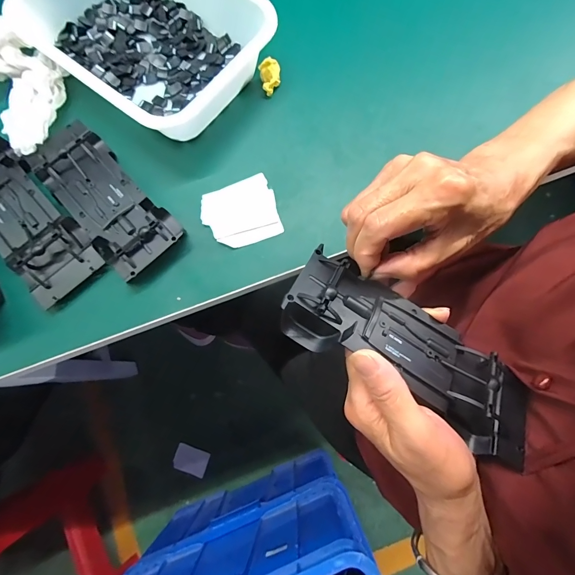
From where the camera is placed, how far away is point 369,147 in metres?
0.37

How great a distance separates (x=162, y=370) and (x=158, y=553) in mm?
444

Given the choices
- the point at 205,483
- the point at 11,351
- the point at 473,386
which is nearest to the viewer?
the point at 473,386

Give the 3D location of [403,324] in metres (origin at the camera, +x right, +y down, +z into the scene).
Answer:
(0.086, 0.027, 0.245)

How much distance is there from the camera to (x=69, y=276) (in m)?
0.33

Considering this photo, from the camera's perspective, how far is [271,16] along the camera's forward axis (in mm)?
332

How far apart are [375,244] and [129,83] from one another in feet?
1.17

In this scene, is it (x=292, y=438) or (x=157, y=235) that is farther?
(x=292, y=438)

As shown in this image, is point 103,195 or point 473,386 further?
point 103,195

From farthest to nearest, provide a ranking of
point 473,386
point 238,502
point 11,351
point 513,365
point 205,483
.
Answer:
point 205,483 > point 238,502 > point 11,351 > point 513,365 > point 473,386

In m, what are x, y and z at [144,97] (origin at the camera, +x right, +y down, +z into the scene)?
(-0.165, -0.220, 0.385)

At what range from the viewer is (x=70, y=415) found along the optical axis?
0.95m

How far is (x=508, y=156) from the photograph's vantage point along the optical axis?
25.0 cm

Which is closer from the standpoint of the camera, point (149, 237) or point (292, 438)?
point (149, 237)

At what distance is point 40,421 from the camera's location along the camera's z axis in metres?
0.91

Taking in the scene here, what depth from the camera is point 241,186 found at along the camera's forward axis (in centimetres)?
35.6

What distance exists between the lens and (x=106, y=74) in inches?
14.86

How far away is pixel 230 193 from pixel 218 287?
0.335 ft

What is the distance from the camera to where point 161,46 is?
39.3cm

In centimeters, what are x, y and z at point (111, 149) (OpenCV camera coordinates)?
(-19.7, -15.4, 37.1)

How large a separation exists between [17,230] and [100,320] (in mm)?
123

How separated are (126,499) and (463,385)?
3.457 ft

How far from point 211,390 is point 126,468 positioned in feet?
1.01
